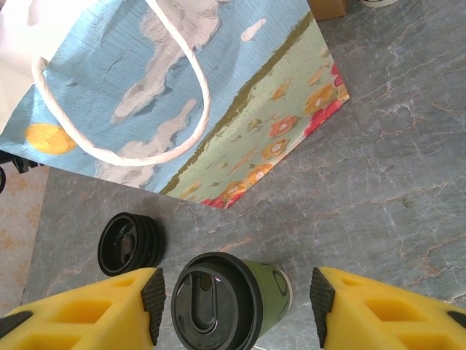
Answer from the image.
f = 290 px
### The takeout coffee near (219, 310) — depth? A rough figure will do.
roughly 225 millimetres

### Give me the side offset to the takeout coffee near (219, 310), measured from the fingertips. A rough figure will do.
left: 13 millimetres

